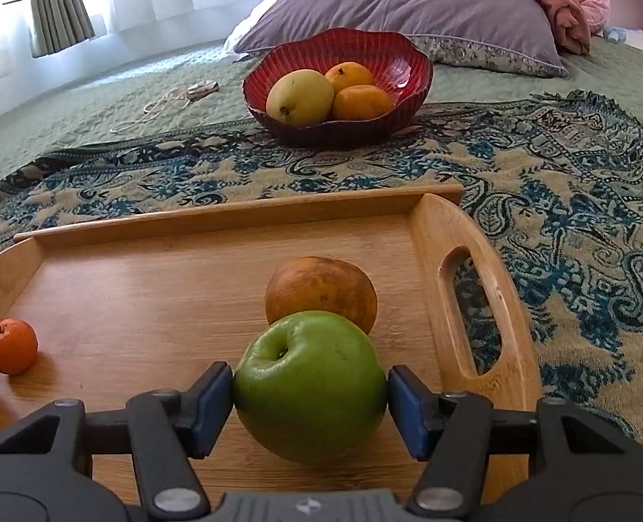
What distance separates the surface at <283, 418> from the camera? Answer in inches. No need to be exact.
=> 5 inches
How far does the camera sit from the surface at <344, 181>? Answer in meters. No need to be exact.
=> 0.38 meters
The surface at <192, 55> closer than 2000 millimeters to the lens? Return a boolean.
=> true
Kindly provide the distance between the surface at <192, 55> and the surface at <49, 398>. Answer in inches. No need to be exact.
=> 51 inches
